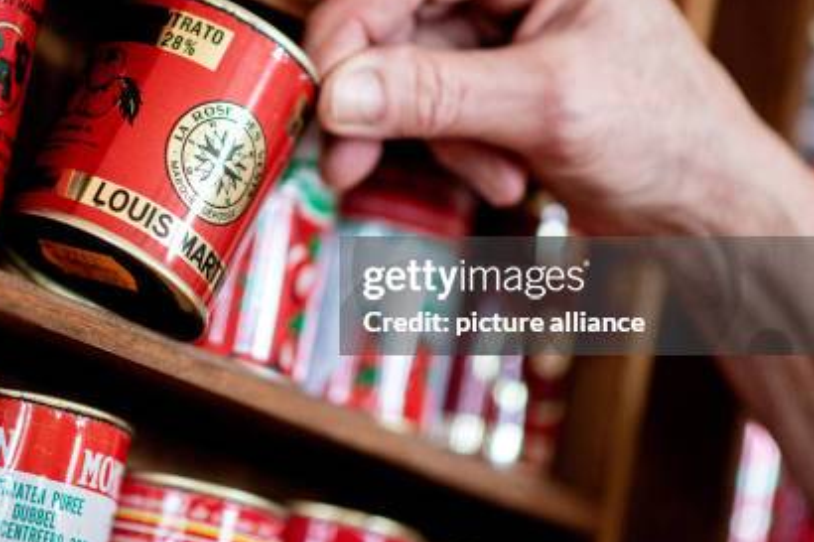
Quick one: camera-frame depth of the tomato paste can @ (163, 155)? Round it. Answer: 25 inches
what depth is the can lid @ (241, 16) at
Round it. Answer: 26 inches
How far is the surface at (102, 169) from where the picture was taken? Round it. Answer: 25 inches
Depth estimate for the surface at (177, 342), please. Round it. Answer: 26 inches
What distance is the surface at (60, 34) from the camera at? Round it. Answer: 30 inches
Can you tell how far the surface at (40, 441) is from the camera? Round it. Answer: 25 inches
